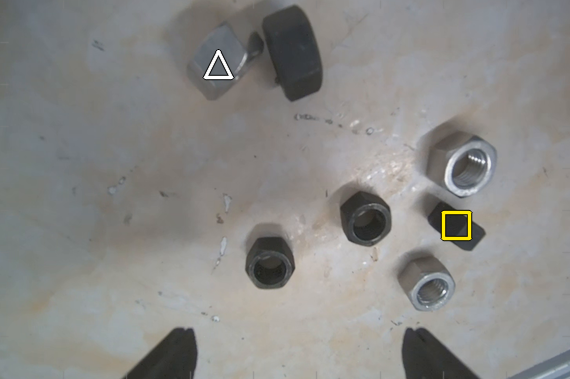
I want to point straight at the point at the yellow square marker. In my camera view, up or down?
up
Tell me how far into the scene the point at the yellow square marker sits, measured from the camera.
11.5 cm
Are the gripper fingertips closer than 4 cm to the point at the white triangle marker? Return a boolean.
false
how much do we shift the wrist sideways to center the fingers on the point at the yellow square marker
7.2 cm to the right
